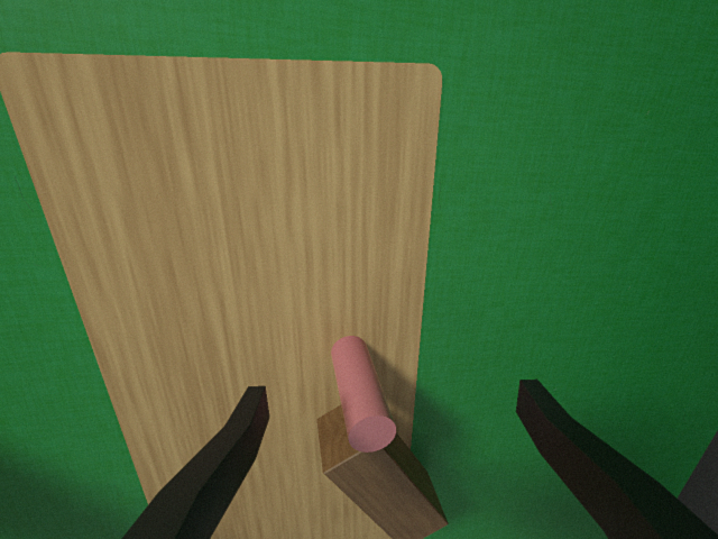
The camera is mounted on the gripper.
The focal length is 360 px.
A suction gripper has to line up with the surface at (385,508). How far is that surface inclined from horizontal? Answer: 0 degrees
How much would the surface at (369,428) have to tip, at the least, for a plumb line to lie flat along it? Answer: 90 degrees
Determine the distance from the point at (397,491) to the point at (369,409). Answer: 11.0 cm
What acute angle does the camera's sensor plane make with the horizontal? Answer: 26 degrees
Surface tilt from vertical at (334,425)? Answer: 0 degrees
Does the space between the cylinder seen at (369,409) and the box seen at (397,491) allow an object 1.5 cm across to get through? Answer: yep
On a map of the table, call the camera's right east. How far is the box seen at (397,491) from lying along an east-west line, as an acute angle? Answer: 60 degrees
